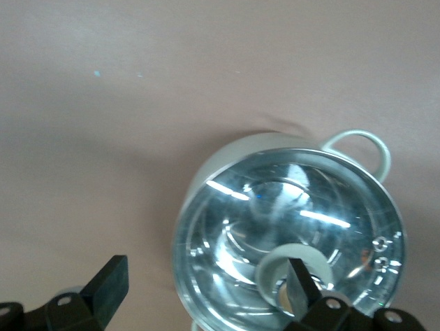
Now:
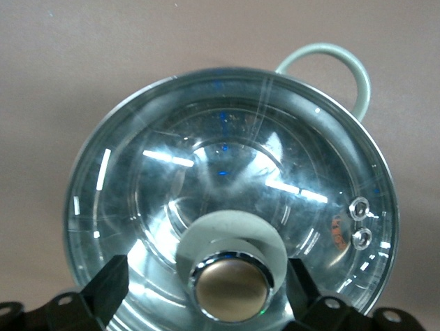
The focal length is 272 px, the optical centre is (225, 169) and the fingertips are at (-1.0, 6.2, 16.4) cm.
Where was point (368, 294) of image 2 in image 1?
[378, 304]
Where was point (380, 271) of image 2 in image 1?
[391, 286]
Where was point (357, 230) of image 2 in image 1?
[377, 258]
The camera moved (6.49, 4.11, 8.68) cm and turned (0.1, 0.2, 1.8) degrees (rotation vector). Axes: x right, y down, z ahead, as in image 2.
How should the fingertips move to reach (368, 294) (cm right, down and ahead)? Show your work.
Same point in image 1: (378, 304)
Lens distortion: small, but the parallax is too slight for a reliable depth
Estimated depth ≈ 20.3 cm
Right of the camera ≈ 10.9 cm
Down from the camera ≈ 9.4 cm
Offset = (right, down, depth) − fingertips = (10.9, 9.4, 20.3) − (-1.0, 6.2, 16.4) = (11.9, 3.2, 3.9) cm
Between the fingers? no
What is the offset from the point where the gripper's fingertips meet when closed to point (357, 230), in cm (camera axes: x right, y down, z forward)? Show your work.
Same point in image 1: (377, 258)
Lens distortion: small, but the parallax is too slight for a reliable depth
Estimated depth ≈ 20.3 cm
Right of the camera ≈ 10.0 cm
Down from the camera ≈ 4.6 cm
Offset = (right, down, depth) − fingertips = (10.0, 4.6, 20.3) − (-1.0, 6.2, 16.4) = (11.0, -1.6, 3.9) cm
Between the fingers? no
